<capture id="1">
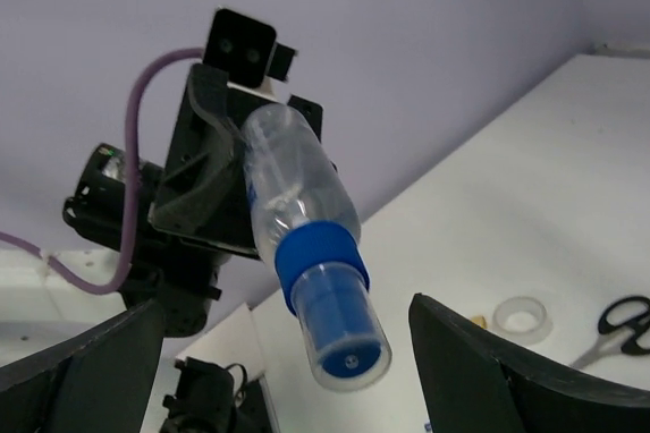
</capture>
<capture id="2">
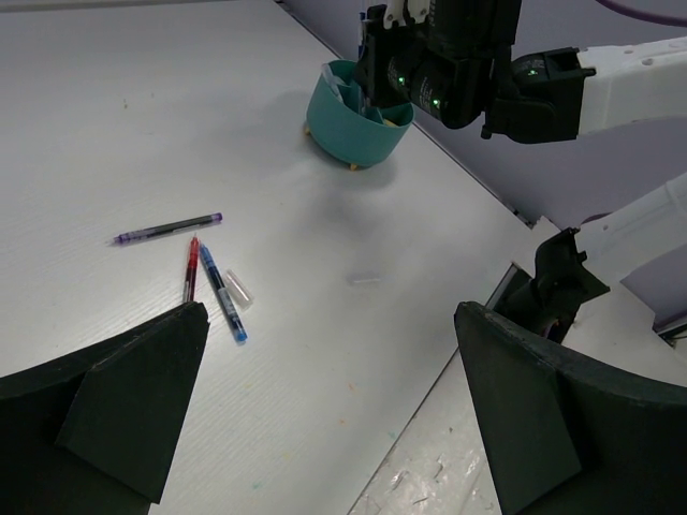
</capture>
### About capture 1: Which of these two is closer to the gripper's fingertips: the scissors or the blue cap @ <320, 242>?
the blue cap

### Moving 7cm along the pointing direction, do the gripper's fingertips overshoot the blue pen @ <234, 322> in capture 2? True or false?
false

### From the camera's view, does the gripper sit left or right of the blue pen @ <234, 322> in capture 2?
right

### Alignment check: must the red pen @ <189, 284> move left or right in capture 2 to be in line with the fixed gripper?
right

